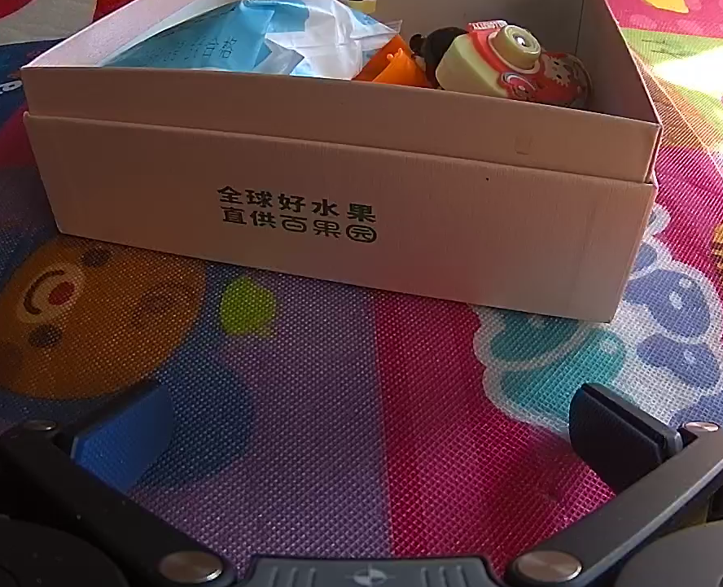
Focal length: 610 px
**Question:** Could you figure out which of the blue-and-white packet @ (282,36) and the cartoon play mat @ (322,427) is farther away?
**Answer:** the blue-and-white packet

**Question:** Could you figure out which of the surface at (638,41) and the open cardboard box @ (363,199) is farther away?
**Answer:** the surface at (638,41)

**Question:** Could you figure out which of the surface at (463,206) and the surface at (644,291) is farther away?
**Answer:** the surface at (644,291)

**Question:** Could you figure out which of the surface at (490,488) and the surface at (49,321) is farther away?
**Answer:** the surface at (49,321)

